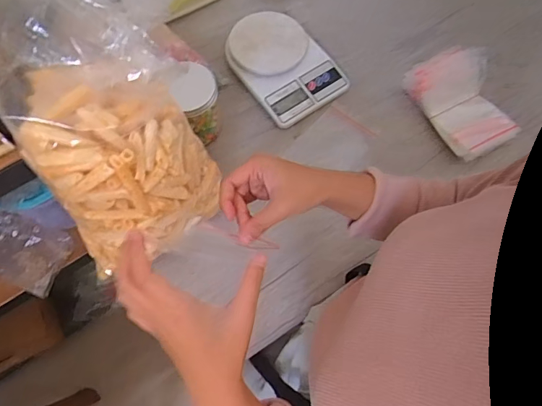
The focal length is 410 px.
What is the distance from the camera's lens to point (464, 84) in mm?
705

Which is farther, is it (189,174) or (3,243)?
(3,243)

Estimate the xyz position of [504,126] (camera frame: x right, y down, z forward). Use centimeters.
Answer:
(38.2, -12.5, 66.9)

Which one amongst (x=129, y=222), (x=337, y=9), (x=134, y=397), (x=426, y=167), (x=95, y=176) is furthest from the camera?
(x=134, y=397)

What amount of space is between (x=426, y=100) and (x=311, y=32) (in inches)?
9.87

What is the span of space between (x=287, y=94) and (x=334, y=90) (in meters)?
0.083

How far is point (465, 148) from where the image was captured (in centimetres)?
65.9

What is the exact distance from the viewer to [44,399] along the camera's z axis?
1334 millimetres

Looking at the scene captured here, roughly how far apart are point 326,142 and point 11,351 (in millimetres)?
1054

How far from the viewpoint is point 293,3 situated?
797 mm

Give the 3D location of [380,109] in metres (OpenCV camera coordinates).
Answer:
(0.194, -0.166, 0.724)

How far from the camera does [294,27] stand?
751 mm

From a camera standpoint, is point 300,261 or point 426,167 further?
point 426,167

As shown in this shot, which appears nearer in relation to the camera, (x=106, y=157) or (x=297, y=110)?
(x=106, y=157)

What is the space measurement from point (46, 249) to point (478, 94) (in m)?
0.903

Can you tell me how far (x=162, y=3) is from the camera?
596mm

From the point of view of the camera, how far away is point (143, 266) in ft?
1.042

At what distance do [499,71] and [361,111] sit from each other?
10.44 inches

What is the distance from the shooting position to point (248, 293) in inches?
13.33

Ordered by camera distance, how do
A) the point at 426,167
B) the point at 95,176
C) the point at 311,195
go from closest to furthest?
the point at 311,195 → the point at 95,176 → the point at 426,167

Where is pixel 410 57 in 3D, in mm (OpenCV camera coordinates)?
(266, -277, 776)

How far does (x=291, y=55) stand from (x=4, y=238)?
71.5 cm

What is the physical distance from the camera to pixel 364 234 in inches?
17.16
